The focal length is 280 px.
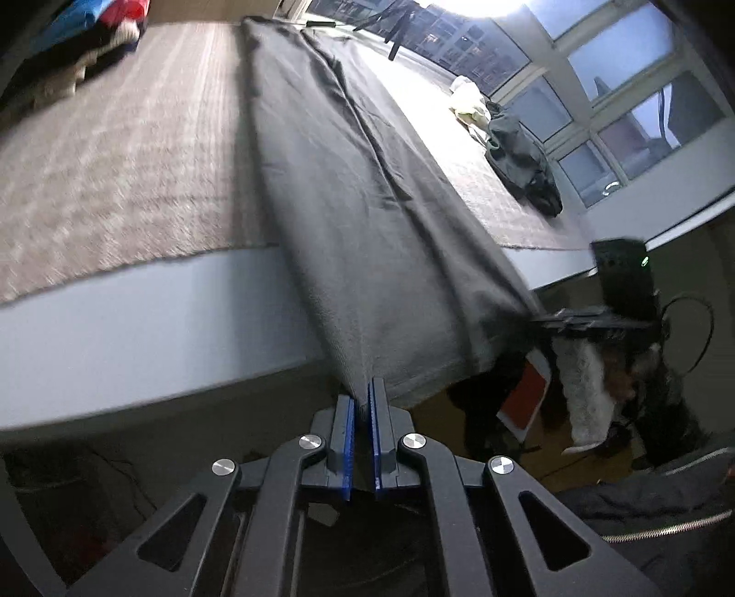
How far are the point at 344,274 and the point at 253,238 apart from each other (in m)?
0.066

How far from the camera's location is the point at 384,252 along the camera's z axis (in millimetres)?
213

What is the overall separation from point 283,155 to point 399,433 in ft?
0.631

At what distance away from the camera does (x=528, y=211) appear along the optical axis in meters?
0.464

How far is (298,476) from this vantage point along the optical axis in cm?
6.5

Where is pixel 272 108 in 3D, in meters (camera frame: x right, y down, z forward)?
(-0.078, -0.173, 0.186)

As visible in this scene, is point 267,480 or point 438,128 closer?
point 267,480

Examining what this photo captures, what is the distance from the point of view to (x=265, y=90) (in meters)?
0.186

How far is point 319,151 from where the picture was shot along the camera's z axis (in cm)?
20.4

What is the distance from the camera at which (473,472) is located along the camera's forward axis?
0.224 ft

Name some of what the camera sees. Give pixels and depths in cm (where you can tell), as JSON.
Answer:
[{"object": "brownish tweed cover", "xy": [115, 161]}, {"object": "long dark grey garment", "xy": [368, 207], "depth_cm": 21.8}, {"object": "dark crumpled garment", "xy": [524, 170], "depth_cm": 45.9}]

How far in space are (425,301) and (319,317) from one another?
3.81 inches

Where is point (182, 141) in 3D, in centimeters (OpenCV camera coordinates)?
(-15.3, -14.3, 16.8)

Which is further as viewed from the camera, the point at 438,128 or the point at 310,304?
the point at 438,128

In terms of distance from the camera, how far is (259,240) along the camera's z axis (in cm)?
17.4

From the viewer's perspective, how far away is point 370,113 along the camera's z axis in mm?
256

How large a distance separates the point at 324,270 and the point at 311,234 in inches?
1.01

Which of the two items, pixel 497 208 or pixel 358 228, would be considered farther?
pixel 497 208
